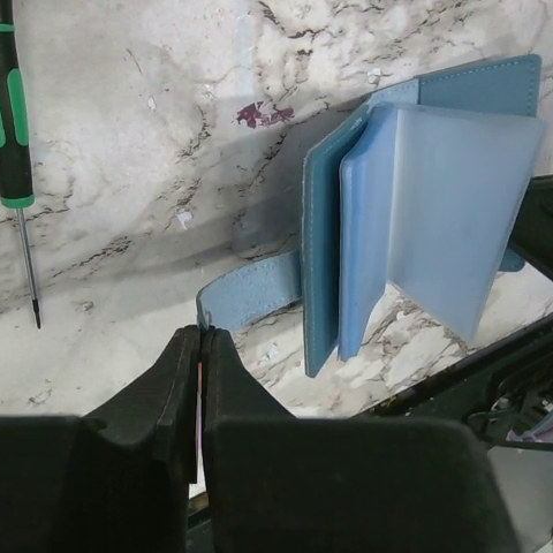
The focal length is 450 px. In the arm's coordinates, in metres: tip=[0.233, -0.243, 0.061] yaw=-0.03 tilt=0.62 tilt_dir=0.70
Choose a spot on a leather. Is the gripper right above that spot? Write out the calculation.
Leather: at (504, 85)
Going straight down, the gripper lands at: (154, 280)
Error right in the image: about 0.168 m
Error up in the image: about 0.071 m
Image right, in the arm's axes = (cos(yaw), sin(yaw)) = (cos(-0.03), sin(-0.03)) = (1.000, -0.030)
Image up, in the arm's axes = (-sin(yaw), cos(yaw)) = (0.030, 1.000)
Move = error right * image right + error up * image up = 0.168 * (1.000, -0.030) + 0.071 * (0.030, 1.000) = (0.170, 0.066) m
Goal = tip + move = (0.233, -0.243) + (0.170, 0.066) = (0.403, -0.177) m
Distance to move = sqrt(0.170^2 + 0.066^2) = 0.182 m
Lined up (within 0.02 m)? 0.182 >= 0.02, so no
